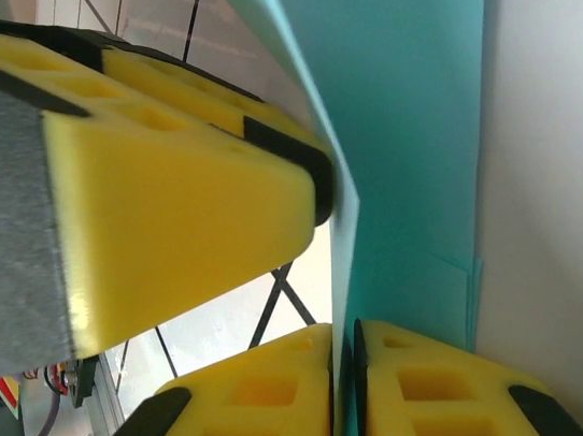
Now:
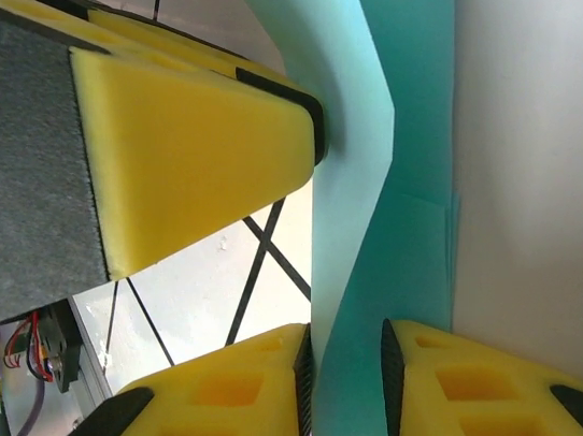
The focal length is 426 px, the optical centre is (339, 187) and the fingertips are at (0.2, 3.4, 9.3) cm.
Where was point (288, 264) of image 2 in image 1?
[301, 305]
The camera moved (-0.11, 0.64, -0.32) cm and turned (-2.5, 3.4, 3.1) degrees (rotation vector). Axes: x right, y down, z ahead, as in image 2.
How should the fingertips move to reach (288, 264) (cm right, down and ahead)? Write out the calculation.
Match in image 1: (301, 305)
Lens distortion: small
With the camera's turn undone = (301, 305) rotated by (2.5, -3.4, -3.1) degrees = (282, 288)
Disparity in y = 288 − 264 = 24 px
Pixels from centre = 288 − 187 = 101 px
Depth = (focal length × move down − pixels from centre × move ahead) ÷ disparity = (426 × 0.64 − 101 × (-0.32)) ÷ 24 = (272.64 − (-32.32)) ÷ 24 = 304.96 ÷ 24 = 12.7 cm
Right of the camera = (x − centre x) × depth ÷ focal length = (288 − 339) × 12.7 ÷ 426 = -1.5 cm
Down from the camera = (y − centre y) × depth ÷ focal length = (264 − 187) × 12.7 ÷ 426 = 2.3 cm
Offset = (right, down, depth) − fingertips = (-1.5, 2.3, 12.7) − (0.2, 3.4, 9.3) = (-1.7, -1.1, 3.4) cm
Between the fingers? no
